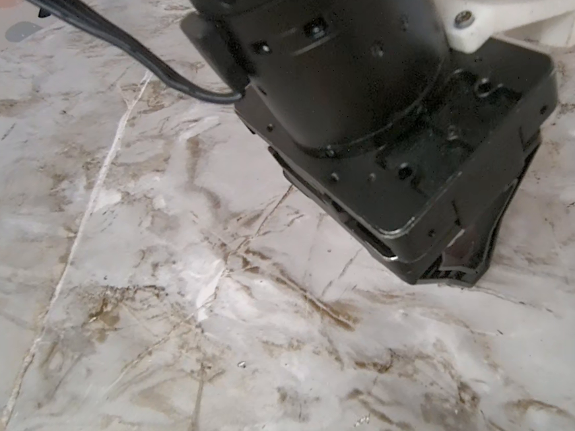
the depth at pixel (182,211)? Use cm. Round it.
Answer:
29 cm
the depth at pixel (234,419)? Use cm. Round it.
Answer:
20 cm
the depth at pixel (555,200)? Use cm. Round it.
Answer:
21 cm
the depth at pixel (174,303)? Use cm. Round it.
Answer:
25 cm
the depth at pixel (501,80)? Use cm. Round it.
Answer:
11 cm
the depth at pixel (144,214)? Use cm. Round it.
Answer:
30 cm
